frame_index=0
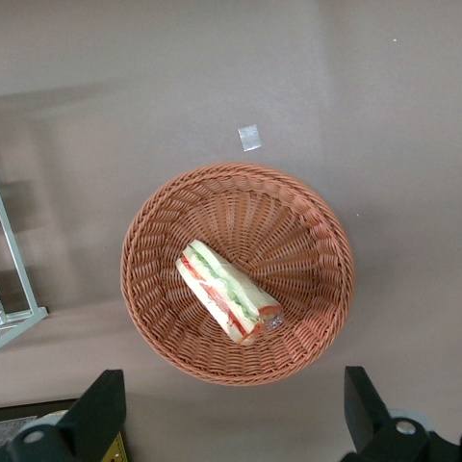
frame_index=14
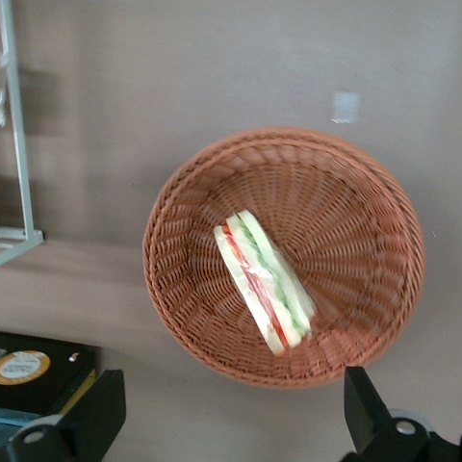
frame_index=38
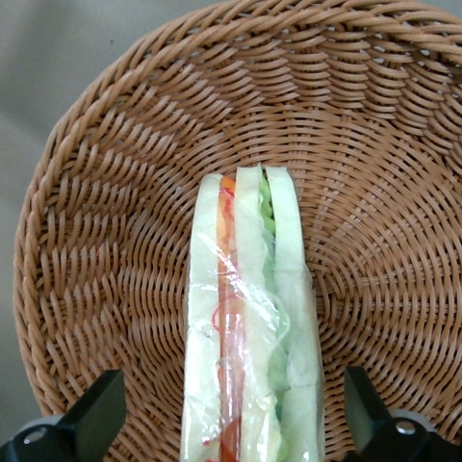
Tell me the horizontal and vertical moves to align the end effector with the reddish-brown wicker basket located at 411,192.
right 0.095 metres, up 0.069 metres
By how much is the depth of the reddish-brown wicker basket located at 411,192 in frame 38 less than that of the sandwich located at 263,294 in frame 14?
0.156 metres
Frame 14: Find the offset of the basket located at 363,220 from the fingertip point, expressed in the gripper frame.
right 0.129 metres, up 0.027 metres, forward 0.261 metres
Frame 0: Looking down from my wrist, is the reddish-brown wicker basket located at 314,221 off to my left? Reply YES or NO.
NO
